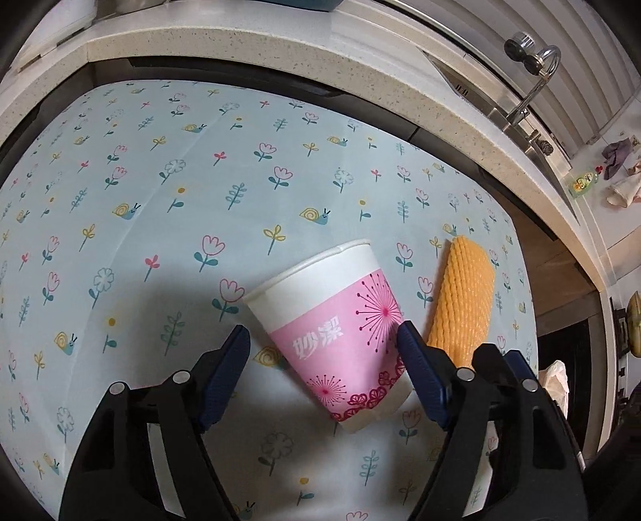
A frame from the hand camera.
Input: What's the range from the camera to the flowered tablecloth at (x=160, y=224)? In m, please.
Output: 0.132 meters
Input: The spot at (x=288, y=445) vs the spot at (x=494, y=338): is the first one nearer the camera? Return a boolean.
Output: true
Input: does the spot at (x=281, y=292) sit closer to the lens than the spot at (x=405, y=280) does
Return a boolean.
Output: true
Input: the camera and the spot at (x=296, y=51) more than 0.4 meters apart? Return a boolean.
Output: false
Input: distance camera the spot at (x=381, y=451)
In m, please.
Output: 0.114 meters
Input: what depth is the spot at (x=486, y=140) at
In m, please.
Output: 0.231 meters
